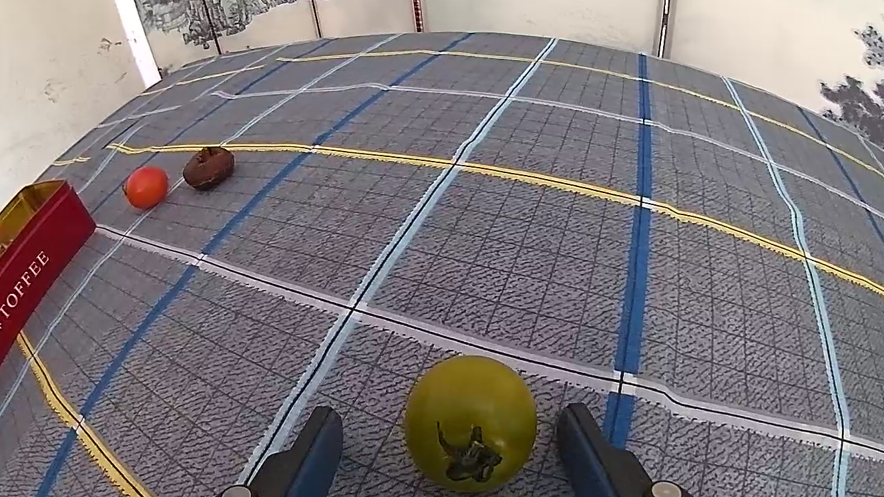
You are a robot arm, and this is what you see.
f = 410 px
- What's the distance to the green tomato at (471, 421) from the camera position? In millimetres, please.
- Depth: 98 millimetres.
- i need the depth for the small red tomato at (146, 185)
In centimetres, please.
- It's 22.5 centimetres away.
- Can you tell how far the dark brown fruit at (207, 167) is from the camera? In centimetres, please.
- Estimated at 23.2 centimetres.
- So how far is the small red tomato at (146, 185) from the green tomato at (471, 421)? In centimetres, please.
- Straight line: 28.0 centimetres.
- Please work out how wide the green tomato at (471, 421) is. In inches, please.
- About 1.4 inches, judging by the image.
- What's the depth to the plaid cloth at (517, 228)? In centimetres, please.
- About 18.6 centimetres from the camera.
